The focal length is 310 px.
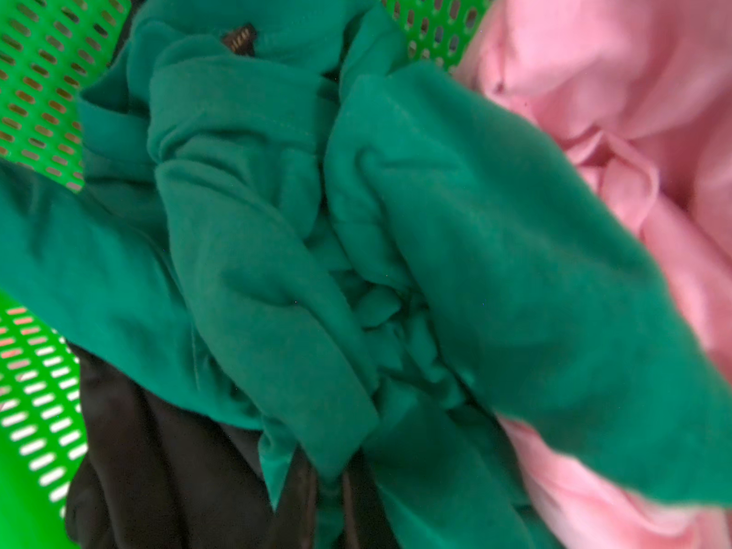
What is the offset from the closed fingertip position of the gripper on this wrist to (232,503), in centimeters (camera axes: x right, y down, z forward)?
(-3.5, 3.0, 1.6)

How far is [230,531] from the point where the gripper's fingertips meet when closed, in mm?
52

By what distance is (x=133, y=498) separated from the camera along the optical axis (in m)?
0.099

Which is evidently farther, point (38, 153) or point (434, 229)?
point (38, 153)

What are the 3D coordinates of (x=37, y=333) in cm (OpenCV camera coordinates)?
(-16.9, 2.9, 13.4)

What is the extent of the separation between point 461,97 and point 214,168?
72 millimetres

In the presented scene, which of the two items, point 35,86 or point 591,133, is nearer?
point 591,133

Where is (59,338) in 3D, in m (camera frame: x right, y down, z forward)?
(-0.162, 0.032, 0.140)

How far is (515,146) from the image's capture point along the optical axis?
84 millimetres

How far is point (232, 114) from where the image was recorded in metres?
0.091

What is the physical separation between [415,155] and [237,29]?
0.083 metres

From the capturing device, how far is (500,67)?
9.4 cm

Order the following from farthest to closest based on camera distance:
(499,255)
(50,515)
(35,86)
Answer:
(35,86) > (50,515) > (499,255)

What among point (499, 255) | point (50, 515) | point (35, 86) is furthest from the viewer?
point (35, 86)

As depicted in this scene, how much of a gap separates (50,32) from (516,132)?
8.22 inches

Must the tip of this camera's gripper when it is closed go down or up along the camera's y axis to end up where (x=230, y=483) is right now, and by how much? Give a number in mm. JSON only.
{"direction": "down", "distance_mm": 25}

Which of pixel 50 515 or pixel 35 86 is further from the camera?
pixel 35 86

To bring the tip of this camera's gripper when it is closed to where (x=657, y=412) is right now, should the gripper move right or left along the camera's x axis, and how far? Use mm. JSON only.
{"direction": "right", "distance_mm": 73}

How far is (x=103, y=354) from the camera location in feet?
0.339

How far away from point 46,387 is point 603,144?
244 millimetres

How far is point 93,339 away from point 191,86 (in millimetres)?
92

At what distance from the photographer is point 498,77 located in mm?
95

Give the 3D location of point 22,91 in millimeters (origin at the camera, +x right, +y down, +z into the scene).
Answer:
(-169, -85, 128)

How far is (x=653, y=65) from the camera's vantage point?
0.288 ft

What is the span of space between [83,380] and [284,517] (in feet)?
0.386

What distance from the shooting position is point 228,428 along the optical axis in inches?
4.49

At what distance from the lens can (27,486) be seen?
0.103 m
